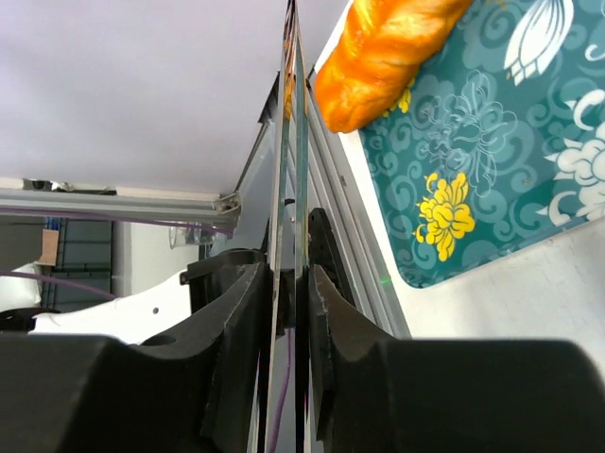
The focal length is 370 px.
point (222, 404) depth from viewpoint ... 6 centimetres
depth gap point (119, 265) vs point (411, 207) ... 188 centimetres
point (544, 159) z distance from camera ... 21 centimetres
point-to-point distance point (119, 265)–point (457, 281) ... 226 centimetres
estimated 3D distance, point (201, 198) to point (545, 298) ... 60 centimetres
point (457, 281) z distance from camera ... 27 centimetres
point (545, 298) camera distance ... 21 centimetres
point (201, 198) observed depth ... 70 centimetres
